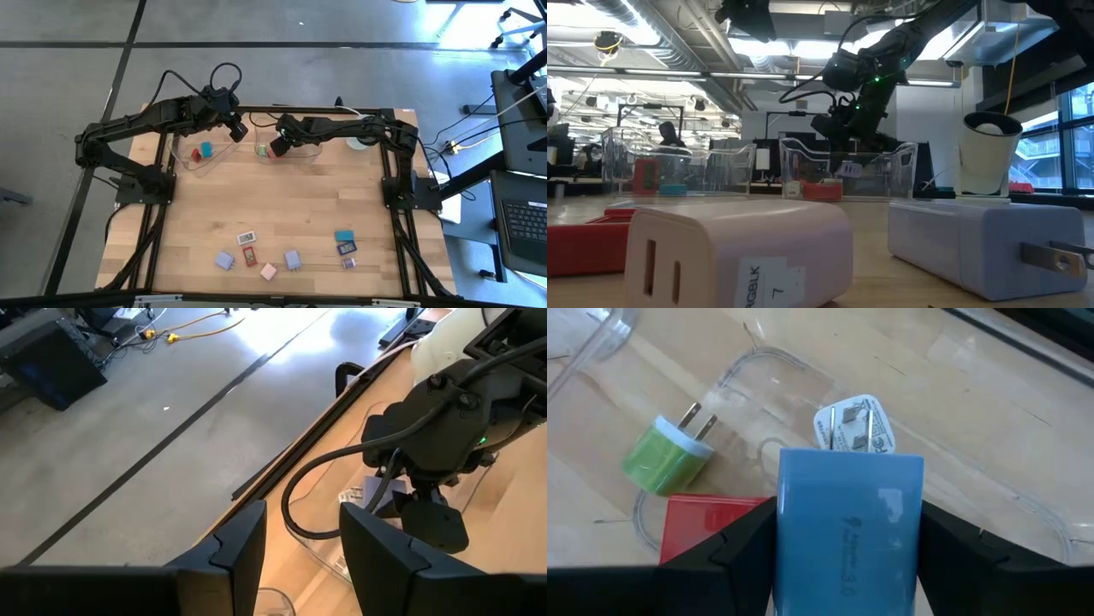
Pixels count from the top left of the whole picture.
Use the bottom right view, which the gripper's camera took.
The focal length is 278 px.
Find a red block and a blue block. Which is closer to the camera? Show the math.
Red block: pixel (705, 525), depth: about 13.6 cm
Blue block: pixel (848, 531), depth: about 8.1 cm
Compare the depths: 8.1 < 13.6
Answer: blue block
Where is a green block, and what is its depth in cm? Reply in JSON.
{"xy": [667, 458], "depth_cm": 14.0}
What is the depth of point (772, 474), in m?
0.166
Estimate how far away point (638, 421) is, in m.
0.177
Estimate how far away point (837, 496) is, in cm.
8.1
